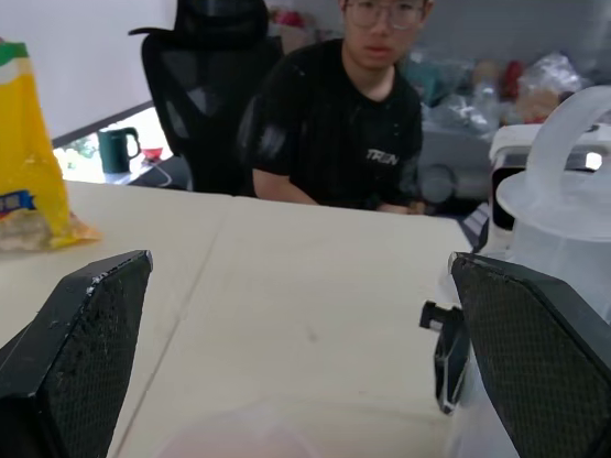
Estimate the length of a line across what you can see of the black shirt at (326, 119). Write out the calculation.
Physical span: about 40.3 cm
Opposite edges: (263, 86), (416, 167)
Apparent span = sqrt((416 - 263)^2 + (167 - 86)^2) = 173 px
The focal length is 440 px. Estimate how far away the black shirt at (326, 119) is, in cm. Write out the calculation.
Distance = focal length * physical span / apparent span = 440 * 40.3 / 173 = 102.5 cm
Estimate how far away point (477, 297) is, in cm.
9.0
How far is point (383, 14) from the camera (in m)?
0.818
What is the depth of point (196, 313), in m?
0.474
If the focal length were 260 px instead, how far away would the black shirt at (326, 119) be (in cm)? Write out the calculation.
Distance = focal length * physical span / apparent span = 260 * 40.3 / 173 = 60.6 cm
